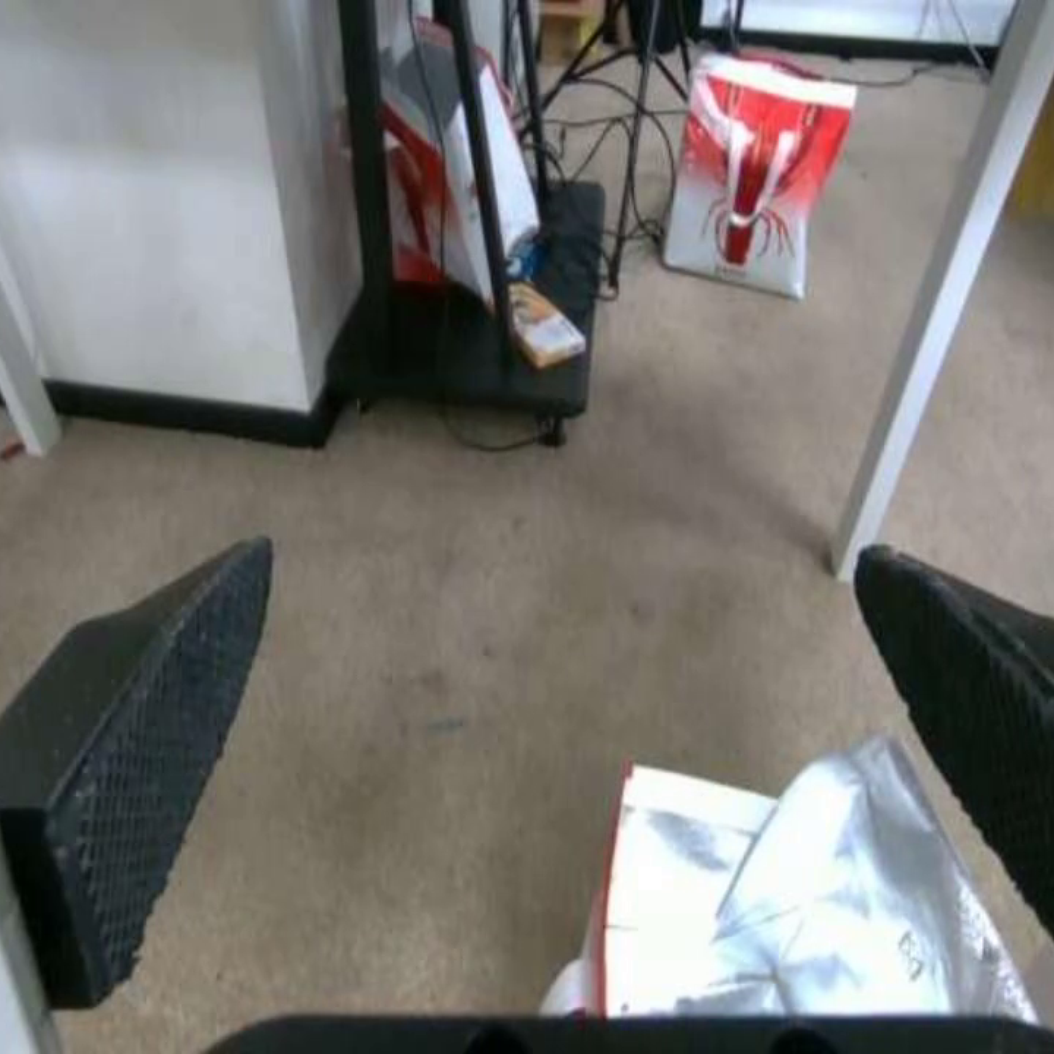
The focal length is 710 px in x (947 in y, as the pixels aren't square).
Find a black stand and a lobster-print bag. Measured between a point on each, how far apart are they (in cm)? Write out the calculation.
Black stand: pixel (417, 341), depth ≈ 114.9 cm
Lobster-print bag: pixel (763, 133), depth ≈ 129.0 cm
Gap across the image ≈ 69.0 cm
Depth gap = 129.0 - 114.9 = 14.1 cm
Distance = √(gap across the image² + depth gap²) = √(69.0² + 14.1²) = 70.4 cm
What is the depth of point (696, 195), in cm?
138.5
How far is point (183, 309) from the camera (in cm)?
100.8
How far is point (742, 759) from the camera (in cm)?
78.2
